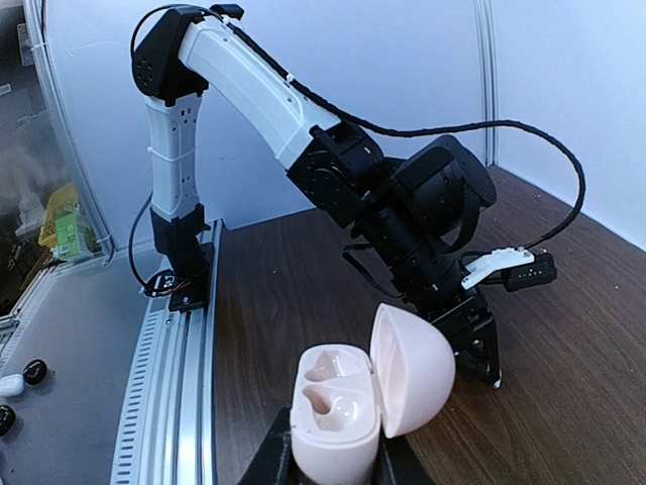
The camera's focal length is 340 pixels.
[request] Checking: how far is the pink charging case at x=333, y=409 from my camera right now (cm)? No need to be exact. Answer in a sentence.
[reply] The camera sees the pink charging case at x=333, y=409 at a depth of 7 cm.
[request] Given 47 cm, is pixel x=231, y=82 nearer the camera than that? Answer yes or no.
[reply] Yes
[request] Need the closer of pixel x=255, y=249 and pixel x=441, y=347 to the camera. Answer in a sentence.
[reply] Between pixel x=255, y=249 and pixel x=441, y=347, the one more in the foreground is pixel x=441, y=347.
